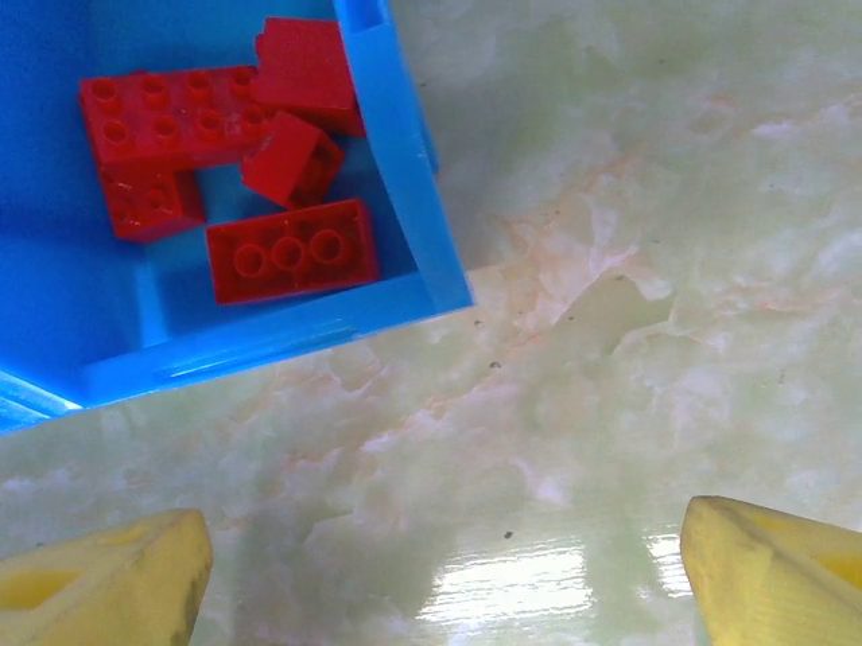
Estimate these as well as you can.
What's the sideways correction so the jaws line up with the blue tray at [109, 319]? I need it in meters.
Left: 0.129 meters.

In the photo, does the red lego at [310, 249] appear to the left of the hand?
Yes.

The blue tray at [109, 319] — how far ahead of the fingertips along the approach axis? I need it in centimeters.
About 11.6 centimeters.

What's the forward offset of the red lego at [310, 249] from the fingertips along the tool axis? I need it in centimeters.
About 12.9 centimeters.

